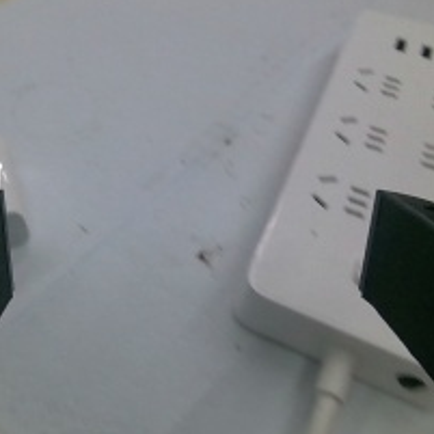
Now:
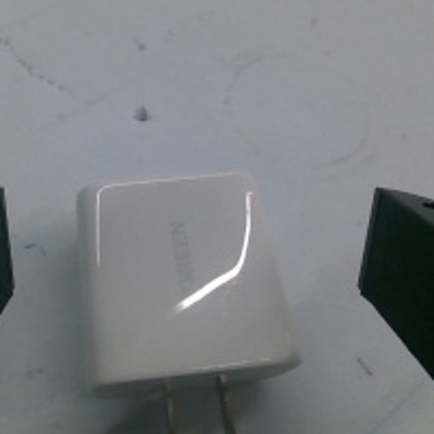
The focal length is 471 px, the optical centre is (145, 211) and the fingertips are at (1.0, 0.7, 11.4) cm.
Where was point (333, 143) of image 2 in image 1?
[76, 125]
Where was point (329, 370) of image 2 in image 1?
[64, 234]
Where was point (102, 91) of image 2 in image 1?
out of view
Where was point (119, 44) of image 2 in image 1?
out of view
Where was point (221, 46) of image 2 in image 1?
[10, 83]
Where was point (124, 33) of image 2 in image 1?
out of view
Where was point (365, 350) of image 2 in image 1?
[86, 222]
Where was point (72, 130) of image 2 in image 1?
out of view
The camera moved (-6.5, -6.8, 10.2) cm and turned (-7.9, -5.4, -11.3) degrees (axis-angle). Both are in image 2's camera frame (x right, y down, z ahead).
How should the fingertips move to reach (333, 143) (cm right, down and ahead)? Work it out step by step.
Same point in image 1: (76, 125)
Lens distortion: small
Corrected for the turn = (76, 125) rotated by (7.9, 5.4, 11.3) degrees = (144, 49)
Shift in x = 144 − 333 = -189 px
Pixels from centre = 144 − 145 = -1 px
Depth = (focal length × move right − pixels from centre × move ahead) ÷ shift = (471 × (-6.5) − (-1) × 10.2) ÷ (-189) = (-3061.5 − (-10.2)) ÷ (-189) = -3051.3 ÷ (-189) = 16.1 cm
Right of the camera = (x − centre x) × depth ÷ focal length = (333 − 145) × 16.1 ÷ 471 = 6.4 cm
Down from the camera = (y − centre y) × depth ÷ focal length = (143 − 211) × 16.1 ÷ 471 = -2.3 cm
Offset = (right, down, depth) − fingertips = (6.4, -2.3, 16.1) − (1.0, 0.7, 11.4) = (5.4, -3.0, 4.7) cm
Between the fingers? no
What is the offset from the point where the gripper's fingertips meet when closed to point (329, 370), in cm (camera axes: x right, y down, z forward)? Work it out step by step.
Same point in image 1: (64, 234)
Lens distortion: small
Corrected for the turn = (64, 234) rotated by (7.9, 5.4, 11.3) degrees = (112, 158)
Shift in x = 112 − 329 = -217 px
Pixels from centre = 112 − 145 = -33 px
Depth = (focal length × move right − pixels from centre × move ahead) ÷ shift = (471 × (-6.5) − (-33) × 10.2) ÷ (-217) = (-3061.5 − (-336.6)) ÷ (-217) = -2724.9 ÷ (-217) = 12.6 cm
Right of the camera = (x − centre x) × depth ÷ focal length = (329 − 145) × 12.6 ÷ 471 = 4.9 cm
Down from the camera = (y − centre y) × depth ÷ focal length = (370 − 211) × 12.6 ÷ 471 = 4.3 cm
Offset = (right, down, depth) − fingertips = (4.9, 4.3, 12.6) − (1.0, 0.7, 11.4) = (3.9, 3.6, 1.2) cm
Between the fingers? no
